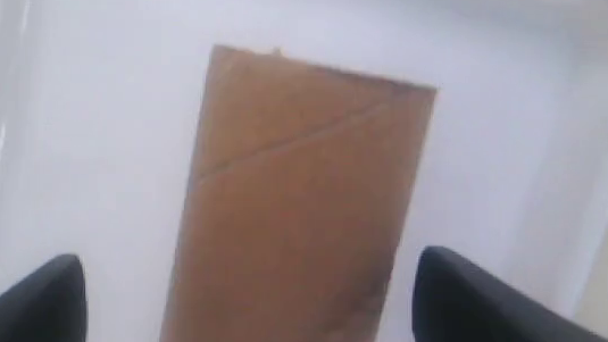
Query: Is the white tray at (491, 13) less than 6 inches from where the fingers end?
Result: yep
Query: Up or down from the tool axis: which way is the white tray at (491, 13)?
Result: up
